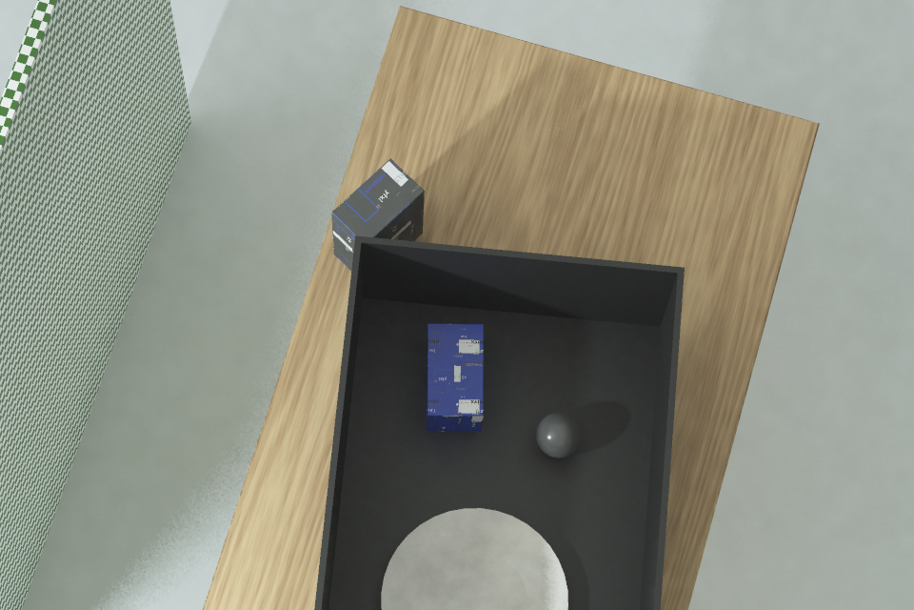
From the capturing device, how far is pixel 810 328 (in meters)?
4.260

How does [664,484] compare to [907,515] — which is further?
[907,515]

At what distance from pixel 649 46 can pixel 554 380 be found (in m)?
1.052

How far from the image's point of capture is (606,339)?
138.44 inches

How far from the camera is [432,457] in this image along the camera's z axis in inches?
136.32

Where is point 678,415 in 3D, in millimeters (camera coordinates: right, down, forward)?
(282, 140, 3491)

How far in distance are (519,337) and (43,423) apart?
2.484 ft

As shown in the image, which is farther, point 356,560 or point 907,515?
point 907,515

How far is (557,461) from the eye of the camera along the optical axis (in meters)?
3.465

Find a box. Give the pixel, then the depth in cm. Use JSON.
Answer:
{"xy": [379, 212], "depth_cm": 339.4}

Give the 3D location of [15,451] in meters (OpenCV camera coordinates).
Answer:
(-0.599, 0.199, 3.729)

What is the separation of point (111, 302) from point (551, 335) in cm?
87.2

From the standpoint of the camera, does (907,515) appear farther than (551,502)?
Yes

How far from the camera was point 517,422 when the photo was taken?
3480mm

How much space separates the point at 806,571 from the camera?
163.07 inches

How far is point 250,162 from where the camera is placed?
14.174ft

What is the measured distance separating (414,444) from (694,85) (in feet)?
3.738

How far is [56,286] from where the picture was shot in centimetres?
368.8
